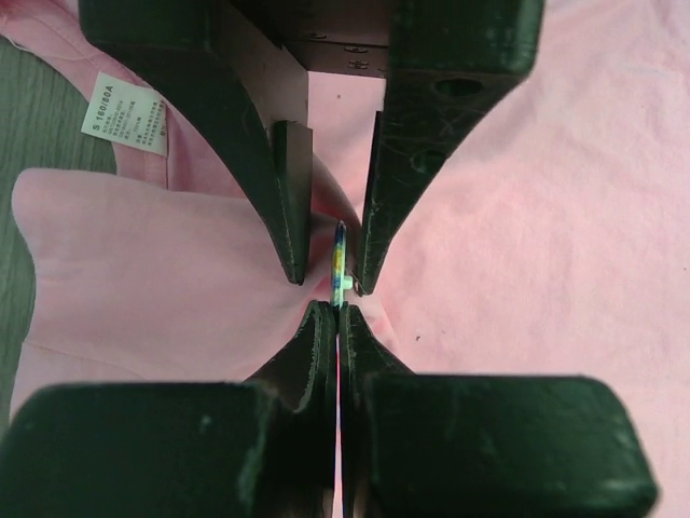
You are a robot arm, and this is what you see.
As far as I can tell, the white label is 211 mm from the camera.
A grasp on the white label requires a jaw opening of about 38 mm.
Along the camera's viewing axis, the clothing near [540, 259] is 259 mm out.
